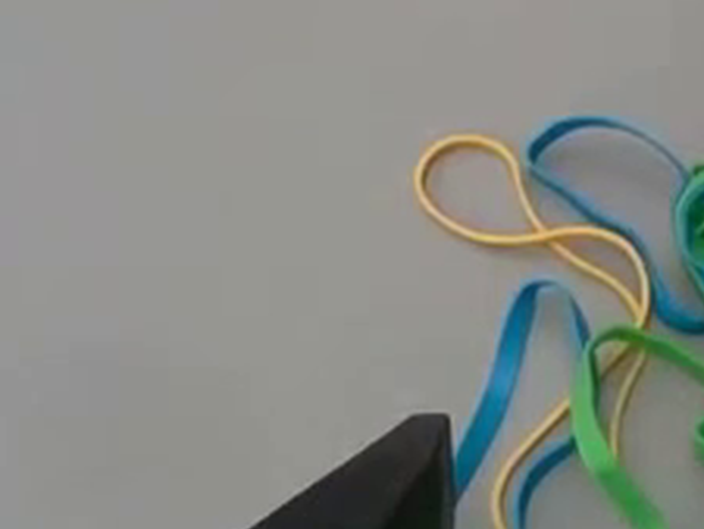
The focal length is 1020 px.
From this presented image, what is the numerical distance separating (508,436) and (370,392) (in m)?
0.036

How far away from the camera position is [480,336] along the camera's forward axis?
25.5 cm

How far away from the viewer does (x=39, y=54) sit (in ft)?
1.093

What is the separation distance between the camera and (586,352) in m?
0.239

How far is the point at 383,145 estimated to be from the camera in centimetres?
29.1

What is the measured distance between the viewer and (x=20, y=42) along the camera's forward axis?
1.106ft

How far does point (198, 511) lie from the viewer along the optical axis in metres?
0.245

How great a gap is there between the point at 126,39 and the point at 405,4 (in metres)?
0.087

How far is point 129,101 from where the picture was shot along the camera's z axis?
1.037ft

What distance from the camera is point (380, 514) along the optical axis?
8.1cm

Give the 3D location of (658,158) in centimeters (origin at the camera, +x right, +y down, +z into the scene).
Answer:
(8.5, -3.0, 27.3)

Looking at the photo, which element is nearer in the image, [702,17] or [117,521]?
[117,521]

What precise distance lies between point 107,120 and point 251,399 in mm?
104

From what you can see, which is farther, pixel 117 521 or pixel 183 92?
pixel 183 92

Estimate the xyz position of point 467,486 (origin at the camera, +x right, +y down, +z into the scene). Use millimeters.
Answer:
(27, 52, 234)

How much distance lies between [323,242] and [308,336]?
1.11 inches

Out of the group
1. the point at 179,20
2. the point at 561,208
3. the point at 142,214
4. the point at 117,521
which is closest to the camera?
the point at 117,521

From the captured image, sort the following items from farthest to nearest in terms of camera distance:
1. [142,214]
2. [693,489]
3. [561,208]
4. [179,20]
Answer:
[179,20], [142,214], [561,208], [693,489]

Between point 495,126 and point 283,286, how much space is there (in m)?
0.075

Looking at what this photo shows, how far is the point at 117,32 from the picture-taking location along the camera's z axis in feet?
1.092

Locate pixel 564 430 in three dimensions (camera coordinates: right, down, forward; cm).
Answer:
(5.1, 4.0, 23.6)
